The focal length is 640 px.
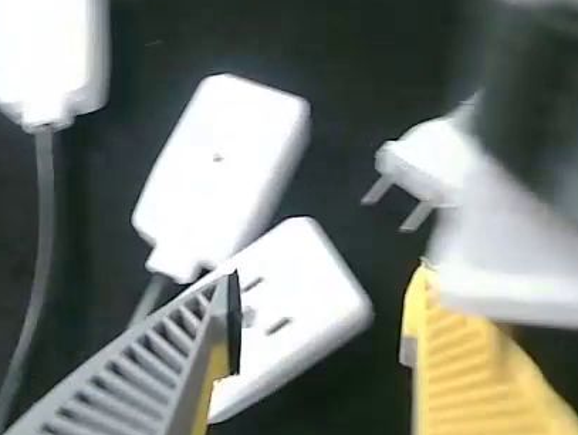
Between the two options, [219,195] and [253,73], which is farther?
[253,73]

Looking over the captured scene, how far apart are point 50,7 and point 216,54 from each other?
0.054 m

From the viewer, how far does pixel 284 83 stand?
20.7 cm

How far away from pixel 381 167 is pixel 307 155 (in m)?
0.022

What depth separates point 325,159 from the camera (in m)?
0.196

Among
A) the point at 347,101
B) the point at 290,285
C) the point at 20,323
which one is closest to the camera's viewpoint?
the point at 290,285

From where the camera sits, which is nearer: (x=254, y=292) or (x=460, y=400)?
(x=460, y=400)

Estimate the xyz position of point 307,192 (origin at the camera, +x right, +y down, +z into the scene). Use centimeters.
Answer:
(0.5, -0.7, 19.2)

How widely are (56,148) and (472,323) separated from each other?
141 mm

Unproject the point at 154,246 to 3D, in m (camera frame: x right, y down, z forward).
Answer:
(-0.039, 0.008, 0.188)

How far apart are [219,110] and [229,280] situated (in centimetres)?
7.3

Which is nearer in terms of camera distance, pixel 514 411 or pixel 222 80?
pixel 514 411

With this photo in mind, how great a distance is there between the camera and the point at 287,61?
0.686ft

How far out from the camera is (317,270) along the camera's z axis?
160 mm

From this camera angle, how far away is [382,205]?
0.621ft

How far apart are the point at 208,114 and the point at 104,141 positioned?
0.042 meters

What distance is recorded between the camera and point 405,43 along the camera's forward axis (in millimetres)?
209

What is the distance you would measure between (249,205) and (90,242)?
5.2cm

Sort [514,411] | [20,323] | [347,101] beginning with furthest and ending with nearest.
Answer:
[347,101], [20,323], [514,411]

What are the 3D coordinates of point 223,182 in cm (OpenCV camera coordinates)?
(-1.8, -0.9, 17.3)

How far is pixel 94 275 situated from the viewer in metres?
0.186

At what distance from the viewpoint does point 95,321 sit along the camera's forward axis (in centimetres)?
18.1

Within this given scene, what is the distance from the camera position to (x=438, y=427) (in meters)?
0.090
